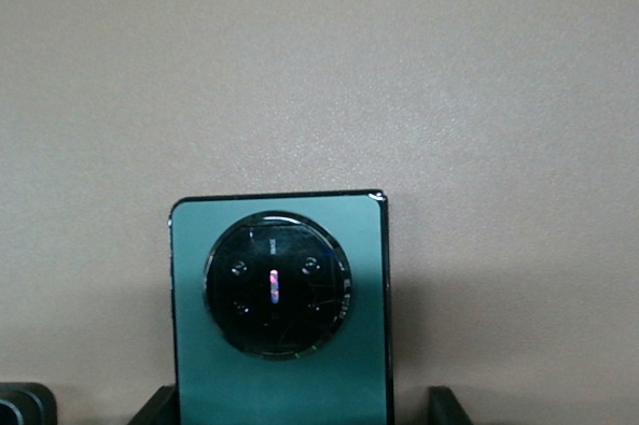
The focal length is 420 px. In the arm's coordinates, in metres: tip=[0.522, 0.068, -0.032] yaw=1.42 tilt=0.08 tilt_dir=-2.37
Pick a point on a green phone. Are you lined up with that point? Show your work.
Green phone: at (282, 343)
Going straight down, the gripper lands at: (305, 396)
Gap right in the picture ≈ -0.003 m
Gap up in the picture ≈ 0.031 m
Picture right, in the arm's axes = (cos(yaw), sin(yaw)) = (cos(1.42), sin(1.42)) = (0.150, 0.989)
Picture up, in the arm's axes = (-sin(yaw), cos(yaw)) = (-0.989, 0.150)
Move = gap right * picture right + gap up * picture up = -0.003 * (0.150, 0.989) + 0.031 * (-0.989, 0.150) = (-0.031, 0.002) m
New position = tip + move = (0.522, 0.068) + (-0.031, 0.002) = (0.491, 0.070) m
Length of the move = sqrt((-0.031)^2 + 0.002^2) = 0.031 m
Lined up (within 0.02 m)? 0.031 >= 0.02, so no
